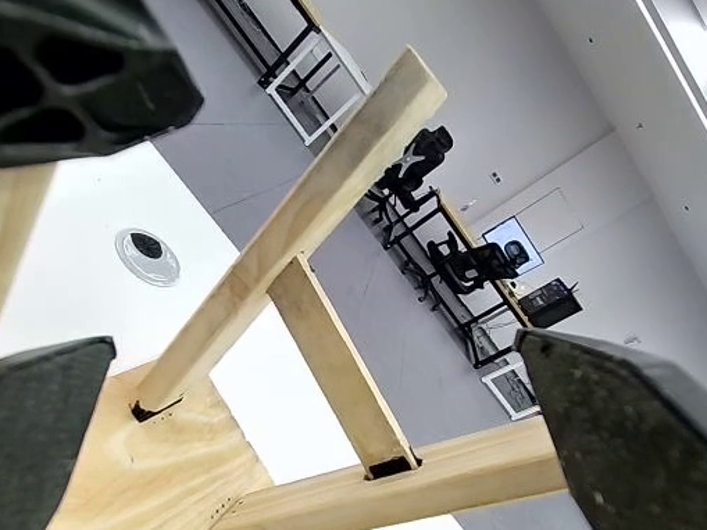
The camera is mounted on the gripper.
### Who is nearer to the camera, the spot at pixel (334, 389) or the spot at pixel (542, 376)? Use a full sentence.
In the depth comparison of the spot at pixel (334, 389) and the spot at pixel (542, 376), the closer one is the spot at pixel (542, 376).

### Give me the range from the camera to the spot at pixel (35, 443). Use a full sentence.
Along the camera's viewing axis, the spot at pixel (35, 443) is 2.4 inches out.

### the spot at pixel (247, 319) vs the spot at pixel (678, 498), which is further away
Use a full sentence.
When the spot at pixel (247, 319) and the spot at pixel (678, 498) are compared by camera distance, the farther is the spot at pixel (247, 319).

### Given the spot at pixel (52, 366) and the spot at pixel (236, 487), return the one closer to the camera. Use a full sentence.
Comparing the spot at pixel (52, 366) with the spot at pixel (236, 487), the nearer to the camera is the spot at pixel (52, 366).

